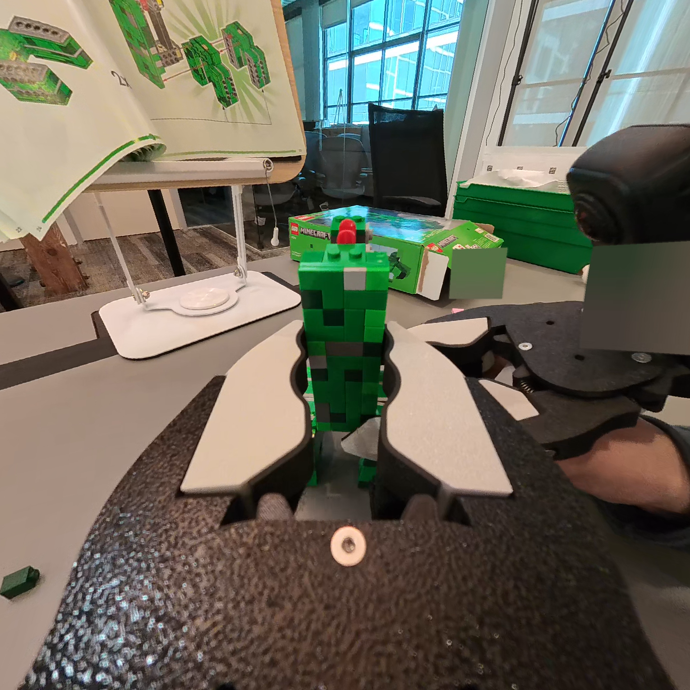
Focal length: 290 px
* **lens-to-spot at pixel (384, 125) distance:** 119.2 centimeters
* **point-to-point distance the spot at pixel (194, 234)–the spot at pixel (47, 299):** 165.6 centimeters
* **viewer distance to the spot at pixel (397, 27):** 410.1 centimeters
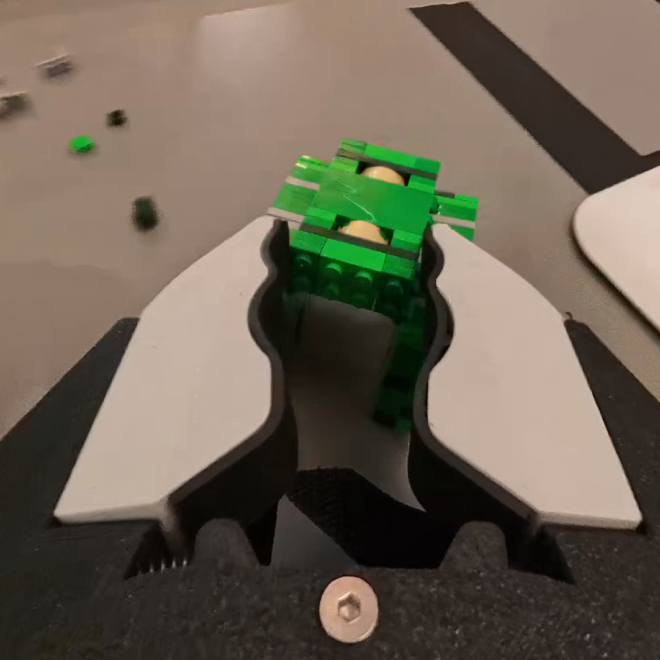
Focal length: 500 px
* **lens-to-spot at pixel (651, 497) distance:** 6.5 centimeters
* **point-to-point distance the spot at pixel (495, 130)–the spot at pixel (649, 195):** 8.3 centimeters
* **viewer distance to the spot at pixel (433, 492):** 7.7 centimeters
